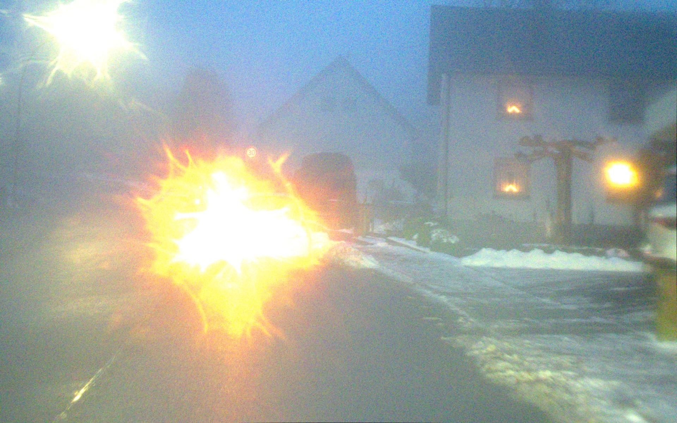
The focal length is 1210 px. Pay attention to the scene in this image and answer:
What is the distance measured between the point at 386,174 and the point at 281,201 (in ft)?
154

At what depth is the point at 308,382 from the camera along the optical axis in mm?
9685

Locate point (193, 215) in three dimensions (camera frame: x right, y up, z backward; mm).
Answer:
(-4157, -242, -35065)

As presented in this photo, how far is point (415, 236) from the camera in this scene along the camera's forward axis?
30.8 metres

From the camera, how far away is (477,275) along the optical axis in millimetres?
20603

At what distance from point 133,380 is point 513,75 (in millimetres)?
33771

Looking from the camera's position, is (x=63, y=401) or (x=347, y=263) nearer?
(x=63, y=401)

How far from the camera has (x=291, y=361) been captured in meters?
10.9

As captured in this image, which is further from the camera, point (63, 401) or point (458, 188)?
point (458, 188)

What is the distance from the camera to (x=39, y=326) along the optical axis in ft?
44.3

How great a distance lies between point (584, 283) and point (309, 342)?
8.19 metres

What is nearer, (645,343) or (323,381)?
(323,381)

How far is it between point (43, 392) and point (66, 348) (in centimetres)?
252

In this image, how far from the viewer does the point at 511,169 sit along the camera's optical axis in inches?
1663

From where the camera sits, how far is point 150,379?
9.70 metres

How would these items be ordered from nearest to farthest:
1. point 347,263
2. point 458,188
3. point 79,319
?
point 79,319 → point 347,263 → point 458,188

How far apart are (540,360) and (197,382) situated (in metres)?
3.09

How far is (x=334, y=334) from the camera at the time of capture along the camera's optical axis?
12.8 meters

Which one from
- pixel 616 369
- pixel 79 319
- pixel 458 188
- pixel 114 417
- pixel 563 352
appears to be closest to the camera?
pixel 114 417

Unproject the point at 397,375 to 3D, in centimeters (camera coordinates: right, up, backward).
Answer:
(52, -141, -1018)

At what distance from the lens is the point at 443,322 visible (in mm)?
13966

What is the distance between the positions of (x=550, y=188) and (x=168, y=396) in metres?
34.0

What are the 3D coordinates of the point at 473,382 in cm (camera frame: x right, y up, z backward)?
(111, -140, -974)
